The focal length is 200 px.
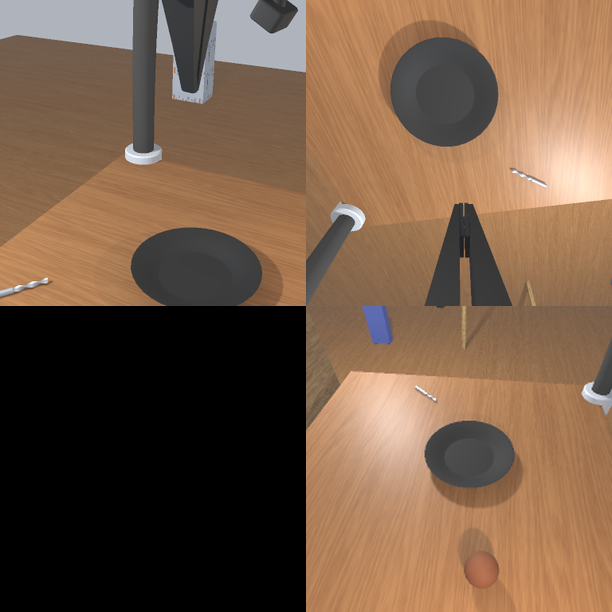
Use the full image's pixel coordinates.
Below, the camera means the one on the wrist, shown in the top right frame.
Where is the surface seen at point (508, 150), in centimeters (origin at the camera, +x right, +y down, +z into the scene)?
(11.2, -0.5, 46.8)

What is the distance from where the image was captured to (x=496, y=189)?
1.712 ft

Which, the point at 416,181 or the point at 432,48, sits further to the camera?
the point at 416,181

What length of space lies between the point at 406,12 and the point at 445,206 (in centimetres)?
44.2

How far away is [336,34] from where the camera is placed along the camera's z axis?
36.7 cm

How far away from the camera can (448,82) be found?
39.6 cm

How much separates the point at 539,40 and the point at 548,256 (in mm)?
2152

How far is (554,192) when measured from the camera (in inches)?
20.44

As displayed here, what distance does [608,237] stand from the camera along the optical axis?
6.002ft

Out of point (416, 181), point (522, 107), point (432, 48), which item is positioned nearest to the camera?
point (432, 48)

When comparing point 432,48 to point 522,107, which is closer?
point 432,48

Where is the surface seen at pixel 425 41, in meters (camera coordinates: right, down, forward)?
(-0.057, -0.189, 0.346)

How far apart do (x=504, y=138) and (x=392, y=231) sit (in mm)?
1799

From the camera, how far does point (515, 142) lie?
457 mm

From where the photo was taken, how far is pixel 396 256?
6.847 feet

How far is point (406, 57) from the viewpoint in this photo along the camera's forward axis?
35.9 centimetres

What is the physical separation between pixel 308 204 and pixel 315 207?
5.8 centimetres
